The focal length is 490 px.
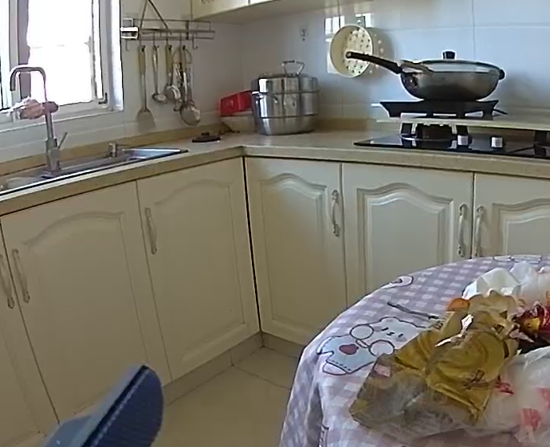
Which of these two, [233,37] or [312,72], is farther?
[233,37]

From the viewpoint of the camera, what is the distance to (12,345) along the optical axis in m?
1.130

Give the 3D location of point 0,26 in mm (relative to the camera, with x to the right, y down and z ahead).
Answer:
(-1089, -740, 1571)

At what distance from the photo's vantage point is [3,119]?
158.0 centimetres

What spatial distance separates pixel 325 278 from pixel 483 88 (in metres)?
0.781

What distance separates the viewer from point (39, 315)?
118.6 cm

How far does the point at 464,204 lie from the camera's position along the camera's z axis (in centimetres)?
118.2

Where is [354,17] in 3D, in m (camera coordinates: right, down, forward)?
(0.305, -0.852, 1.887)

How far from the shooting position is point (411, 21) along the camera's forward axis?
1724mm

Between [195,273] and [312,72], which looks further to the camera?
[312,72]

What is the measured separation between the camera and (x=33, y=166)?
5.324 feet

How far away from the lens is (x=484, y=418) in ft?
1.056

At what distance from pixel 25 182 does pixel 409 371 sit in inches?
51.95

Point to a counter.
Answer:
[273, 147]

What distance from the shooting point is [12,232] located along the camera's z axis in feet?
3.635

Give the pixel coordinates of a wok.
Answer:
(449, 79)

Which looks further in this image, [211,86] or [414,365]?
[211,86]

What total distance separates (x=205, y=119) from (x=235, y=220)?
72.6 centimetres

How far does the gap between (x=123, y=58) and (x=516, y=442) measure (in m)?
1.966

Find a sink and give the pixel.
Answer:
[67, 170]
